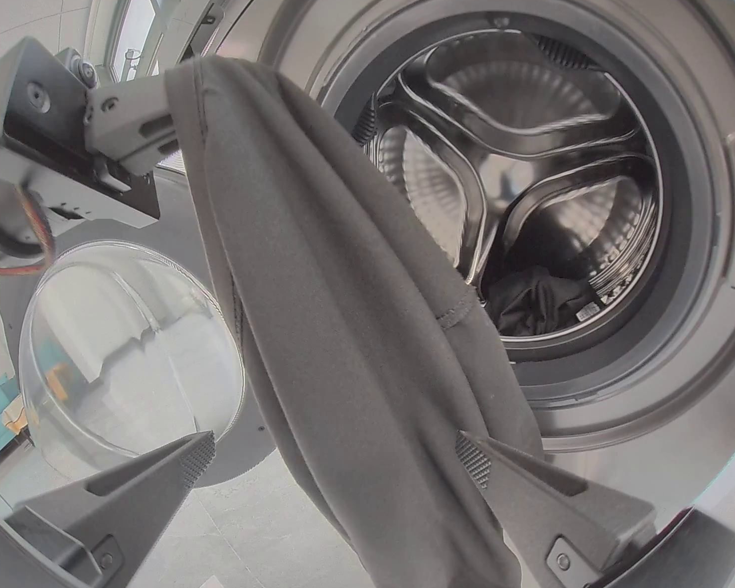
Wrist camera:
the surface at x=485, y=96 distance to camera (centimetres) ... 33.3
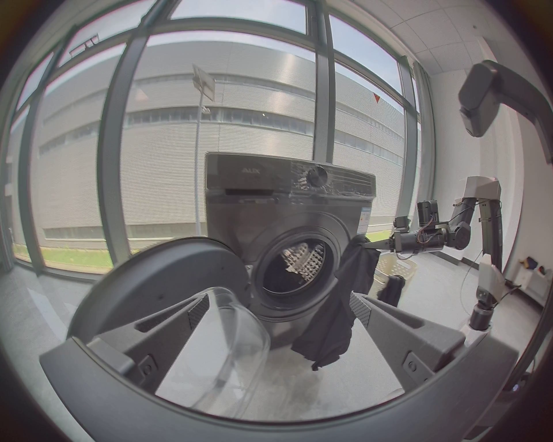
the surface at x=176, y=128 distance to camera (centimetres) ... 75.9
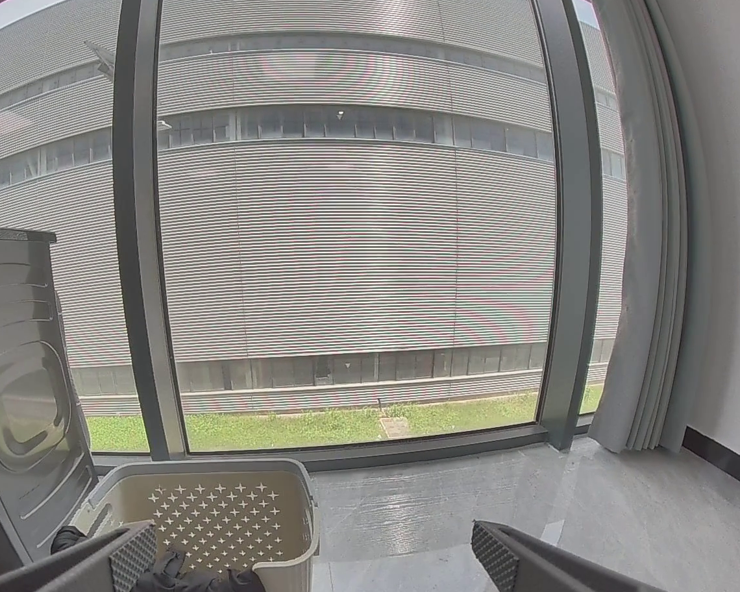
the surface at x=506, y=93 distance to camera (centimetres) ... 115.8
